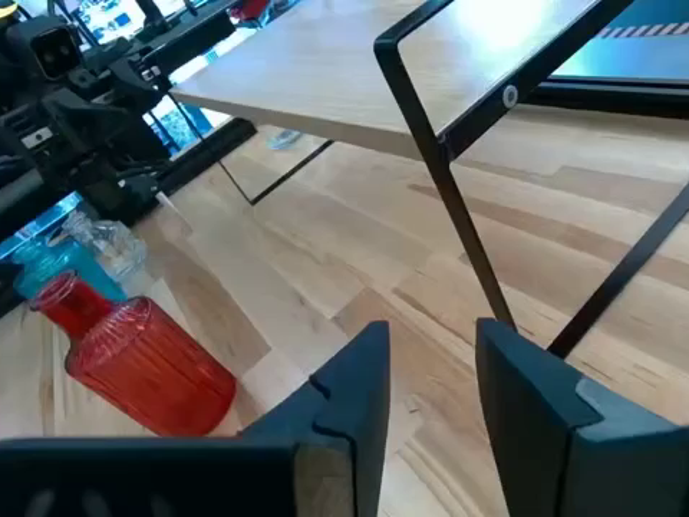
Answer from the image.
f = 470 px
Q: Which is nearer to us in this shot, the spot at (78, 270) or the spot at (470, 267)?
A: That's the spot at (470, 267).
Q: Hey, which is nearer the camera, the spot at (582, 315) or the spot at (197, 375)?
A: The spot at (582, 315), by the look of it.
Q: 6 inches: is the spot at (320, 92) farther than that from the camera? Answer yes or no.
A: yes
Q: The spot at (78, 270) and the spot at (373, 91): distance?
A: About 15.7 inches.
Q: Measured from the camera, is the spot at (373, 91) farther than the spot at (447, 106)? Answer yes or no.
A: yes
